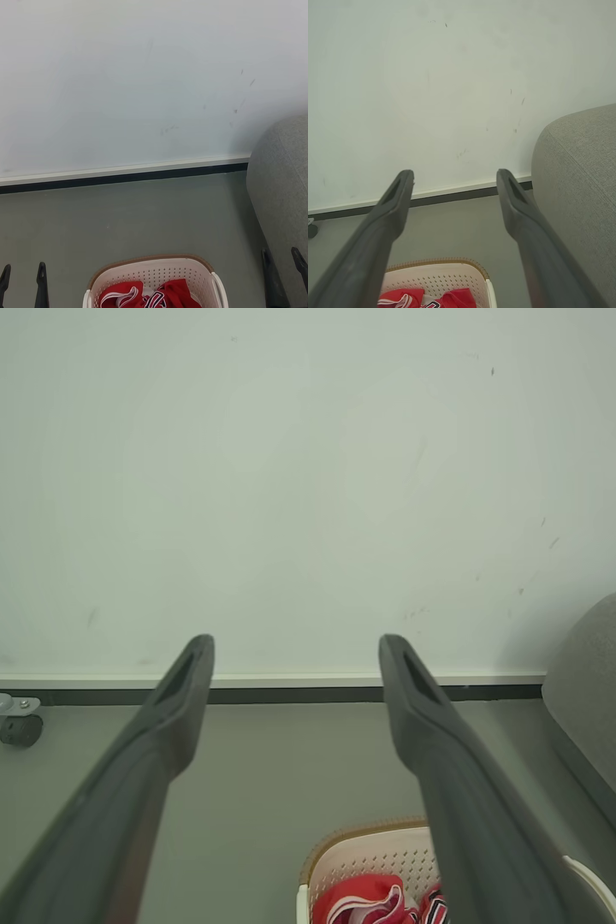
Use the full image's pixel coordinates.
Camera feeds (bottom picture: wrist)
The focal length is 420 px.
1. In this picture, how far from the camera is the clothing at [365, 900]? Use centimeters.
41.6 centimeters
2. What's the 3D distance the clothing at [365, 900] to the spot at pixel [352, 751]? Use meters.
0.331 meters
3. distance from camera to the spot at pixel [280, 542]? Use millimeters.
683 millimeters
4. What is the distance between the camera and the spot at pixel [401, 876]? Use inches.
19.1 inches
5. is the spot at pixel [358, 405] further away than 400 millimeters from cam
Yep
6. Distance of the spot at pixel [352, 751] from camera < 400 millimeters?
Nope
